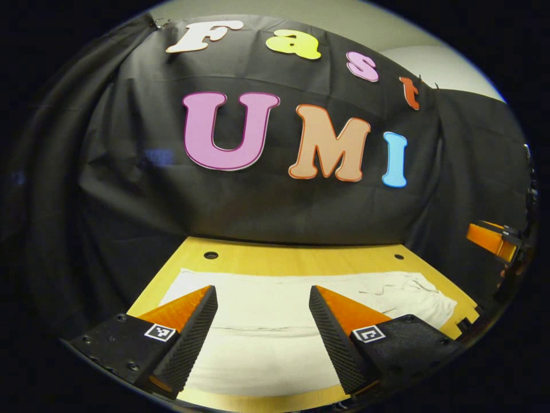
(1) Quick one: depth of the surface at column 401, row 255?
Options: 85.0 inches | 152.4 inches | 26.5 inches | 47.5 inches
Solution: 26.5 inches
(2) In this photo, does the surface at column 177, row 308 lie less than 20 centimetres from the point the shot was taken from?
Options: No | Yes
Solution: Yes
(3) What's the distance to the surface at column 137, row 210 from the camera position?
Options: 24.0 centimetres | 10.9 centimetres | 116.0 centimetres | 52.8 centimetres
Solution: 52.8 centimetres
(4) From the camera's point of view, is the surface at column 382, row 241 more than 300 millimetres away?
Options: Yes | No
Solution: Yes
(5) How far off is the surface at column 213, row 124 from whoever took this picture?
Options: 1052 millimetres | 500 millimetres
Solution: 500 millimetres
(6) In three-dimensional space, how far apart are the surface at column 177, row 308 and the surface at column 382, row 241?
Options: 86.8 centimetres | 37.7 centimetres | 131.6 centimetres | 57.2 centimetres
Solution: 86.8 centimetres
